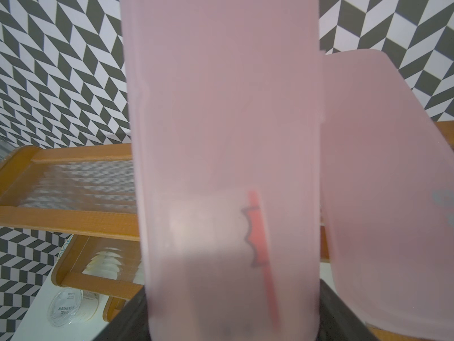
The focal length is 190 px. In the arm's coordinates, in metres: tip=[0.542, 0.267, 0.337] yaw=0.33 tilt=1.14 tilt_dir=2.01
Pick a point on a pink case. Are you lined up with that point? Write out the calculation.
Pink case: at (401, 194)
Where the gripper would land if lowered straight down: (231, 292)
Offset right in the picture ≈ 0.106 m
Offset up in the picture ≈ 0.044 m
Picture right, in the arm's axes = (cos(yaw), sin(yaw)) = (cos(0.33), sin(0.33)) = (0.946, 0.324)
Picture up, in the arm's axes = (-sin(yaw), cos(yaw)) = (-0.324, 0.946)
Move = offset right × picture right + offset up × picture up = 0.106 × (0.946, 0.324) + 0.044 × (-0.324, 0.946) = (0.086, 0.076) m
New position = tip + move = (0.542, 0.267) + (0.086, 0.076) = (0.628, 0.343) m
Length of the move = √(0.086² + 0.076²) = 0.115 m
Lined up (within 0.02 m)? 0.115 ≥ 0.02, so no
